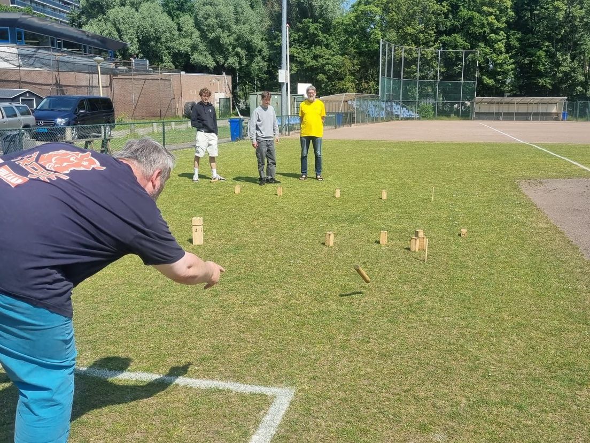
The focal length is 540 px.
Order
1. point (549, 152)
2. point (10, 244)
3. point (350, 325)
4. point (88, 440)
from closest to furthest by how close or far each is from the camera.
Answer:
point (10, 244) → point (88, 440) → point (350, 325) → point (549, 152)

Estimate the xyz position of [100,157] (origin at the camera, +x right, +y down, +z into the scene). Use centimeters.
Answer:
(-89, -29, 249)

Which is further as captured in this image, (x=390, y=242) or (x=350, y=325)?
(x=390, y=242)

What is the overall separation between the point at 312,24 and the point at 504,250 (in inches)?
2346

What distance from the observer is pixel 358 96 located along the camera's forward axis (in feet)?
146

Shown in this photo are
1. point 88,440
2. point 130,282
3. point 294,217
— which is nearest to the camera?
point 88,440

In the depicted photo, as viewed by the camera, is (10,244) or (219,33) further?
(219,33)

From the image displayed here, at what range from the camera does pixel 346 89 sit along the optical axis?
2391 inches

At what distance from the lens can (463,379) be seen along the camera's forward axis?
12.6ft

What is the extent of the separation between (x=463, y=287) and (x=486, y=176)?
849cm

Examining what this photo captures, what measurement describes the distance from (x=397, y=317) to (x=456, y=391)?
4.20 ft

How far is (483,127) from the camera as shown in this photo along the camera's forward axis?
124 ft

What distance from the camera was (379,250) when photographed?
706 centimetres

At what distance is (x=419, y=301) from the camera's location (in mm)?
5301

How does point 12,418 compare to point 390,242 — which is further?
point 390,242

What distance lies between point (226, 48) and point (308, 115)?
177 ft

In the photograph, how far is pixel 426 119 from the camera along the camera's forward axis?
50406 millimetres

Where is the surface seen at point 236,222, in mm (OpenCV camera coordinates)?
(-936, 21, 8664)

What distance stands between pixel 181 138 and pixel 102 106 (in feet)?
15.4

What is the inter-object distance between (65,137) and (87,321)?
1295 centimetres

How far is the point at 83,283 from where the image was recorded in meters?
5.87

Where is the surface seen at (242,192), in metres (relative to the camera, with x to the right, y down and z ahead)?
(-1.09, -0.60, 11.31)

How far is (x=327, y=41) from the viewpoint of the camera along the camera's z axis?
6253 cm
